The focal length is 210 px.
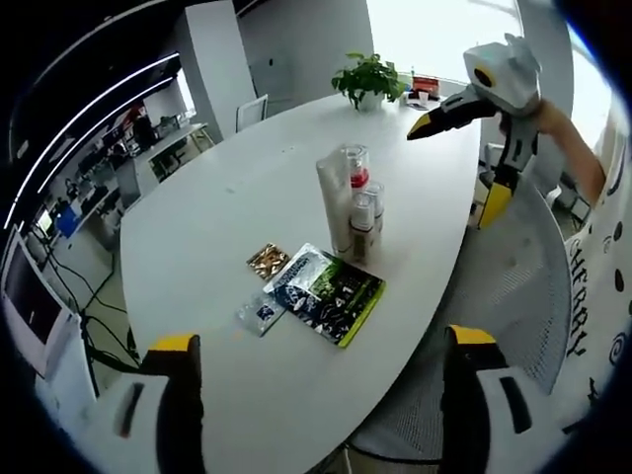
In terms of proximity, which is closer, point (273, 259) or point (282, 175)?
point (273, 259)

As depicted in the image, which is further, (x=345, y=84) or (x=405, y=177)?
(x=345, y=84)

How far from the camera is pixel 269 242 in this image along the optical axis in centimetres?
39.8

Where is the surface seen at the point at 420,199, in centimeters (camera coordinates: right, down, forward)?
(21.6, -7.9, 41.2)

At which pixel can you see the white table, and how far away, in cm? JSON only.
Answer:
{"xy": [217, 217], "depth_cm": 48.5}

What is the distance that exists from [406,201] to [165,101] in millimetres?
5777

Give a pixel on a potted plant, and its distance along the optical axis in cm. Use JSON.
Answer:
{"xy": [367, 79], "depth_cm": 78.5}

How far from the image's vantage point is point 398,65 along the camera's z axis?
161.7 centimetres

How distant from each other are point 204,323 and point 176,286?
0.130m

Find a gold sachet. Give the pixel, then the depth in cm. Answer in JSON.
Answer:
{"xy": [268, 261], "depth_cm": 36.6}

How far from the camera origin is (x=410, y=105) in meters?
1.008

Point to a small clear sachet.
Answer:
(261, 311)

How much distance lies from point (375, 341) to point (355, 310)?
0.177ft

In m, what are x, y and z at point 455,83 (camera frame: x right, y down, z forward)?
(1.401, -1.583, 1.367)

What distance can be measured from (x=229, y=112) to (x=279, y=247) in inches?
110.40

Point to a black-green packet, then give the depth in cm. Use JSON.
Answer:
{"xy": [331, 291], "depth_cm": 30.4}

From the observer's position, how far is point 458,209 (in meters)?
0.374

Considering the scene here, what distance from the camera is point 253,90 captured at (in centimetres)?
237.9

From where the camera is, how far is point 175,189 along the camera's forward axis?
0.693 metres

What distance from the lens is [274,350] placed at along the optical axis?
25.5cm

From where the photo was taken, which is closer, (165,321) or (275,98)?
(165,321)

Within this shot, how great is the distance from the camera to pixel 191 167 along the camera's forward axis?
82.6cm

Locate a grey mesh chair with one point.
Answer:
(494, 326)
